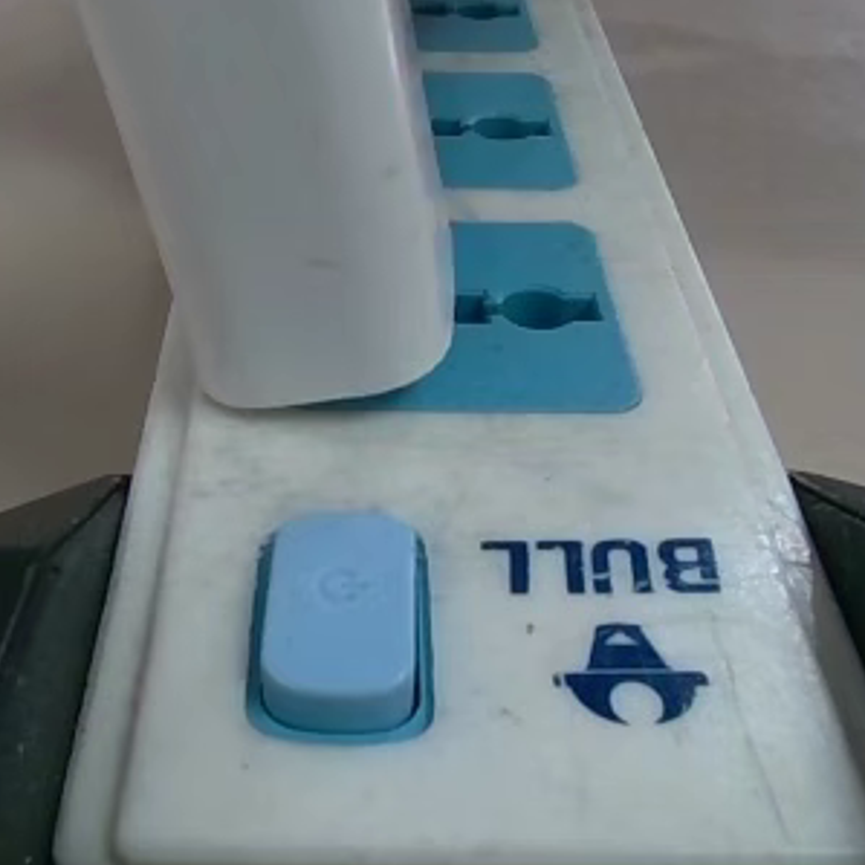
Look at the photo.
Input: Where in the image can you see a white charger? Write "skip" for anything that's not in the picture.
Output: column 258, row 82
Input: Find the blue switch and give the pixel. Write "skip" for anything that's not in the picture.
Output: column 337, row 629
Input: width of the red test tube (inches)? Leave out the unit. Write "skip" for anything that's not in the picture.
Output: skip
